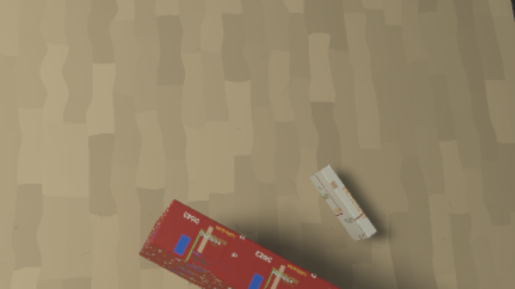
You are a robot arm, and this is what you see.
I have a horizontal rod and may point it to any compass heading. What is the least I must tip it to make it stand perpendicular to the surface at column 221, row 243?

~90 degrees.

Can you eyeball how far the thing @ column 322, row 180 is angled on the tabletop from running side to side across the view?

~54 degrees.

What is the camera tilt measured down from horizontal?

~70 degrees.

